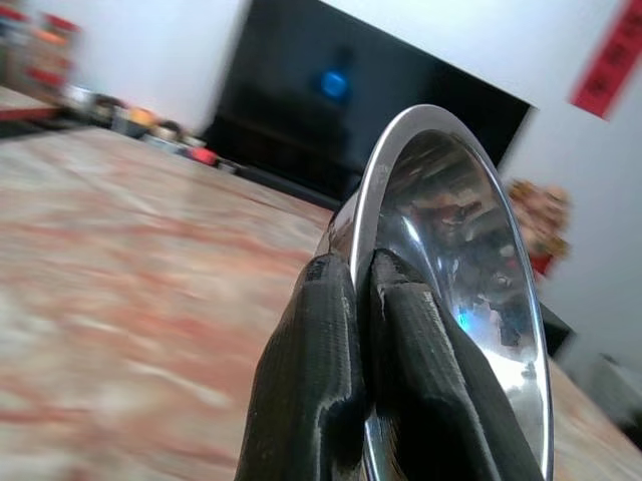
The surface at (27,314) is at a depth of 32 centimetres.
The estimated depth of the surface at (103,418) from the camera is 26 centimetres.
From the lens, the surface at (508,204) is about 21 centimetres away.
Along the camera's viewing axis, the surface at (527,374) is 20 centimetres out.
The surface at (8,226) appears at a camera distance of 41 centimetres.
The surface at (227,373) appears at a camera distance of 34 centimetres.
From the lens, the surface at (70,230) is about 45 centimetres away.
The segment joining the surface at (103,418) and the surface at (527,374) has a length of 25 centimetres.
